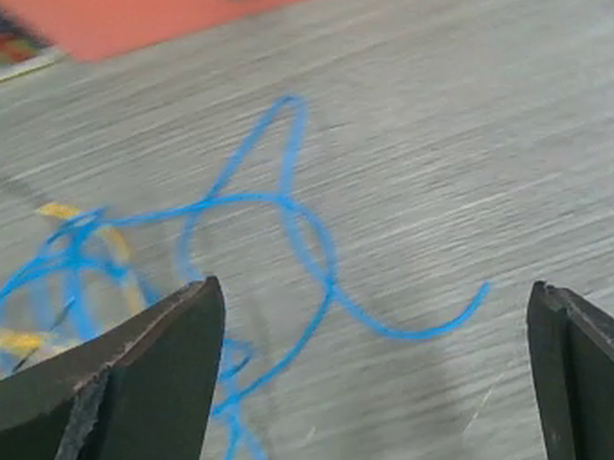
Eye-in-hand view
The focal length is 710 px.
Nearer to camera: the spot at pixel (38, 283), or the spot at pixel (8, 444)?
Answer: spot at pixel (8, 444)
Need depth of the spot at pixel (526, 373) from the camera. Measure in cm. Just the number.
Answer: 26.4
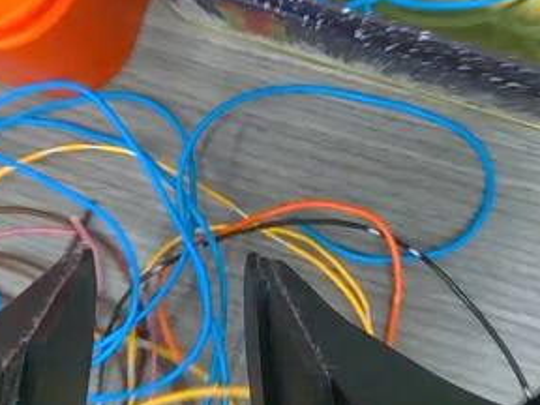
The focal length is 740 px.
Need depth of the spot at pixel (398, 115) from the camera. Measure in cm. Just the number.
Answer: 21.4
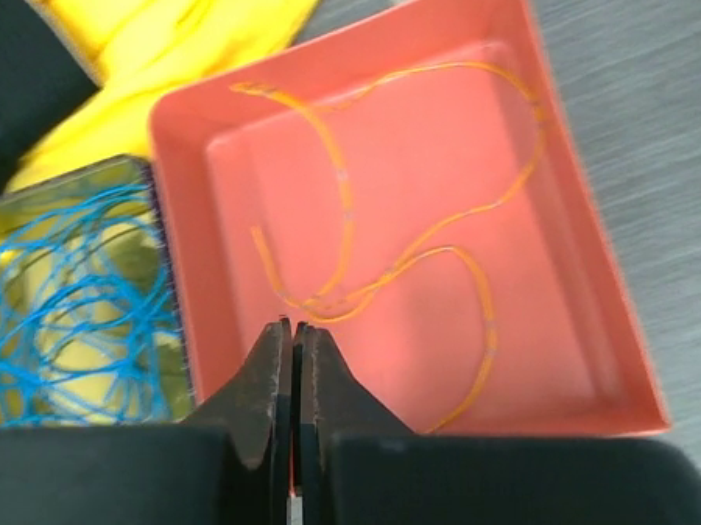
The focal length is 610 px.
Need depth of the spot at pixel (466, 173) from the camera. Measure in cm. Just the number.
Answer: 31.3
